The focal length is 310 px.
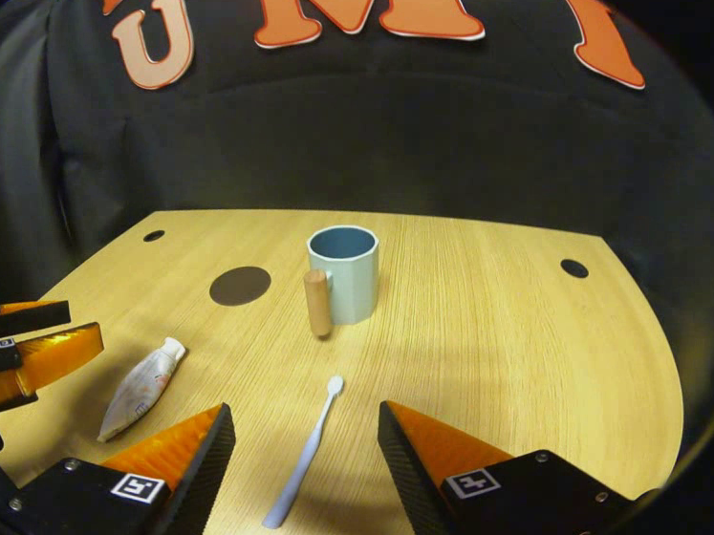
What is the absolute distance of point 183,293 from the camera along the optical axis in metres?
0.39

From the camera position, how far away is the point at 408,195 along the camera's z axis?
1.797 feet

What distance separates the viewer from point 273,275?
0.43m

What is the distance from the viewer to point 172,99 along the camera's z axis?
1.517ft

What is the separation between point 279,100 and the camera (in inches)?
17.70

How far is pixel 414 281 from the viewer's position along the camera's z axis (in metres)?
0.41

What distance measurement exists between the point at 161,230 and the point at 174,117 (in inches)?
11.75

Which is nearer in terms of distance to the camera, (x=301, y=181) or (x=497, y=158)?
(x=497, y=158)

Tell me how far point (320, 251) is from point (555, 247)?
43.3cm

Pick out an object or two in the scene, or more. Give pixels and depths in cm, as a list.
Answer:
- toothbrush (304, 457): 20.1 cm

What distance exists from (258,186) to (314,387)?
0.48 metres

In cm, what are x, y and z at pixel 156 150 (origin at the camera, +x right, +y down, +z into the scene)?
(-45.3, -32.4, 55.5)

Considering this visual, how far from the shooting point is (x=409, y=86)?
1.298 feet

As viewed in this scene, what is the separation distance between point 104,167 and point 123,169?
0.06 metres

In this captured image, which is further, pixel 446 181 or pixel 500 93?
pixel 446 181

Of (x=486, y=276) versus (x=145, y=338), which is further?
(x=486, y=276)

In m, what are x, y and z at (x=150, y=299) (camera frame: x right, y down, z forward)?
(-0.304, 0.053, 0.378)

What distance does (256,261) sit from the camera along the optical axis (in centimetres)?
46.3
